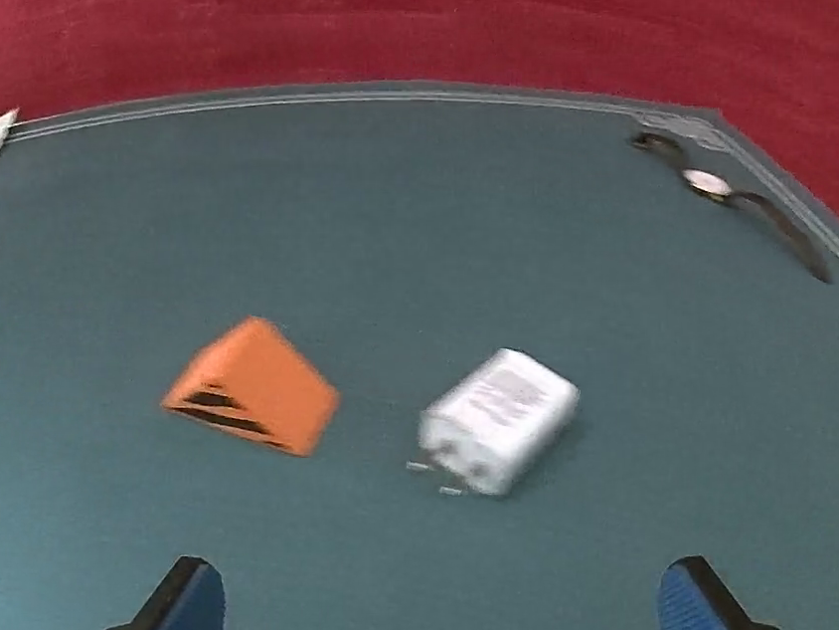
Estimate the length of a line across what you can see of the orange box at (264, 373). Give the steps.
Physical size ≈ 3.6 cm
Edges: (234, 433), (283, 336)
Size in the image = sqrt((283 - 234)^2 + (433 - 336)^2) = 109 px
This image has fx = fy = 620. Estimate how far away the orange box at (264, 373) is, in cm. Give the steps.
Distance = focal length * physical size / size in the image = 620 * 3.6 / 109 = 20.5 cm
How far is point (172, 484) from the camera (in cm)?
18.2
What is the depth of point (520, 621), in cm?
16.2
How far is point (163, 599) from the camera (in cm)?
9.2
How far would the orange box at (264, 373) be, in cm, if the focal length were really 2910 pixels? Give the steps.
Distance = focal length * physical size / size in the image = 2910 * 3.6 / 109 = 96.1 cm
